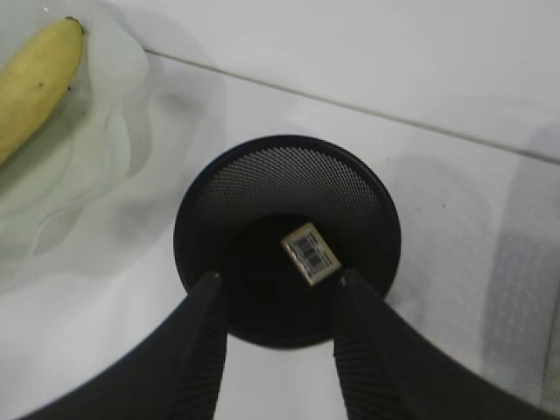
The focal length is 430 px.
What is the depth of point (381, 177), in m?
0.275
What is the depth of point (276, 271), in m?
0.246
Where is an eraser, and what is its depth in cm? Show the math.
Pixel: (309, 252)
Edge pixels: (295, 230), (327, 278)
Span in pixels = √((327 − 295)² + (278 − 230)²) = 58 px
Actual span ≈ 3.2 cm
Depth = focal length × actual span ÷ span in pixels = 430 × 3.2 ÷ 58 = 23.7 cm
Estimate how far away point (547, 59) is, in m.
0.304
